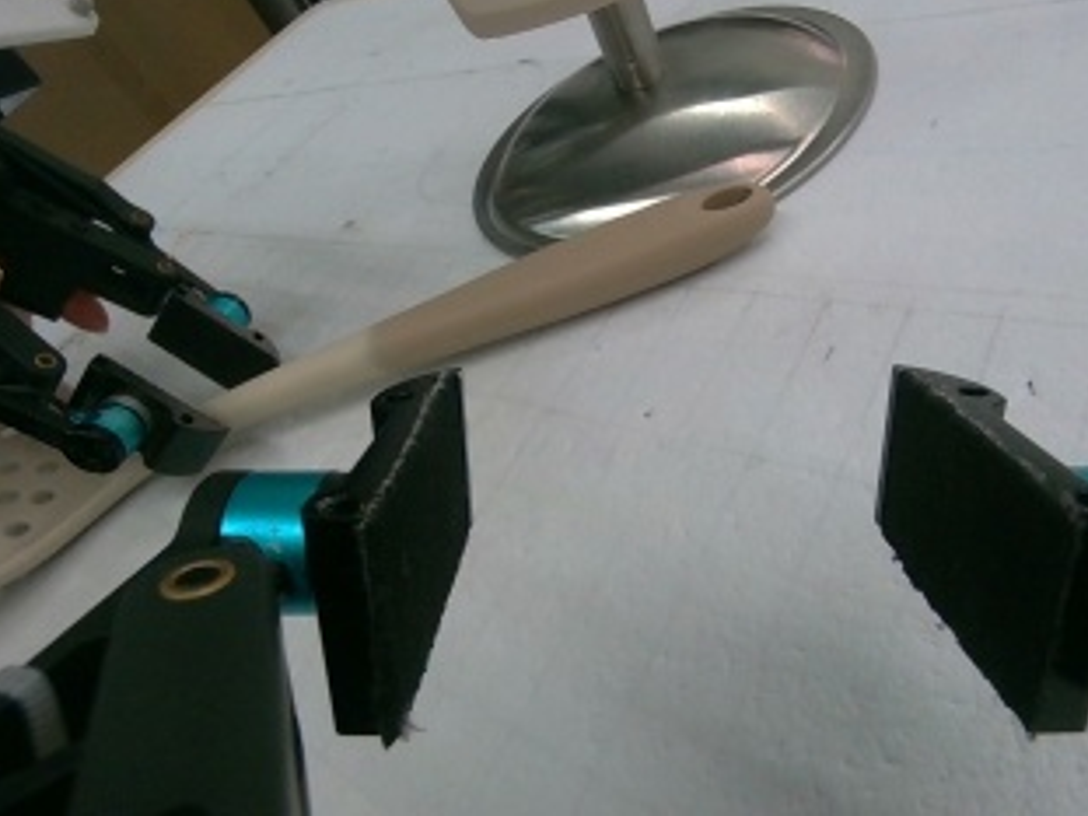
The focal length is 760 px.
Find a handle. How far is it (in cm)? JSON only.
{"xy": [662, 243], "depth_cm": 20.3}
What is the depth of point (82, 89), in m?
1.635
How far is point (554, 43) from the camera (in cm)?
36.2
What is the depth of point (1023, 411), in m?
0.149
